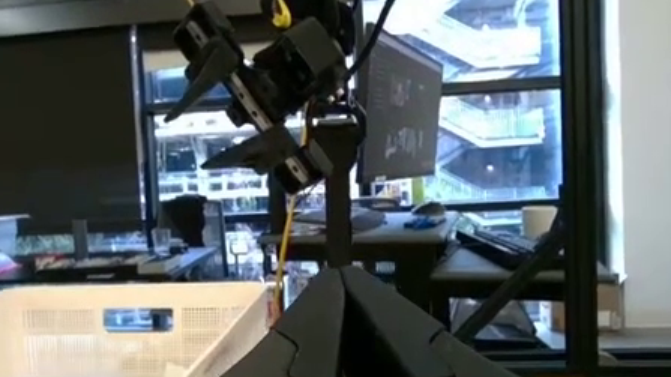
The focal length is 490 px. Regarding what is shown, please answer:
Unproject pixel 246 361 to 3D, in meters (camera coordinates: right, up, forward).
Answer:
(-0.012, -0.022, 0.061)

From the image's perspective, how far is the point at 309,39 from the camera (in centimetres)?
43.1

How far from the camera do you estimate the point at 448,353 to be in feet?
0.22

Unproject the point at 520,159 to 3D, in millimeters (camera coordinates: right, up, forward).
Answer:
(1122, 172, 3129)

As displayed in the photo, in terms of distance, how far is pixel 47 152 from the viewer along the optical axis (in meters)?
2.97

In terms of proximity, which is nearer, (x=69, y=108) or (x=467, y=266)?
(x=467, y=266)

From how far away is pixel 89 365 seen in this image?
0.50 m

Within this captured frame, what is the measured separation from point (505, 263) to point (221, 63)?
0.84 metres

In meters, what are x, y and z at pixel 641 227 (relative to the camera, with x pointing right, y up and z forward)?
(1.668, -0.218, 2.836)

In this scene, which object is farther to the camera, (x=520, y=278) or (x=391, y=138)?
(x=391, y=138)

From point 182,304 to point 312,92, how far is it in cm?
26.7

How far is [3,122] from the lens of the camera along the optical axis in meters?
2.97

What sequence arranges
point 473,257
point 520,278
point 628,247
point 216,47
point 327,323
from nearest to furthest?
point 327,323 → point 216,47 → point 520,278 → point 473,257 → point 628,247

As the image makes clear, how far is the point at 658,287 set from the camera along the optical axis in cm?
281.1

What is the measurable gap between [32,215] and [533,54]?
131.41 inches

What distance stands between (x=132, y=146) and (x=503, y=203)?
7.734 feet

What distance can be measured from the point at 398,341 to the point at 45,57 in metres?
3.61

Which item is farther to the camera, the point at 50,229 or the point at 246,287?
the point at 50,229

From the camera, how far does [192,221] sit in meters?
3.15

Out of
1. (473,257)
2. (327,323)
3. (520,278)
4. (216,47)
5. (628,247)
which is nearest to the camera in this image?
(327,323)

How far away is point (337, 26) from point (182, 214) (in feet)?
9.43

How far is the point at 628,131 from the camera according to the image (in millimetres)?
2861

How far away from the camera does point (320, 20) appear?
45.6 cm
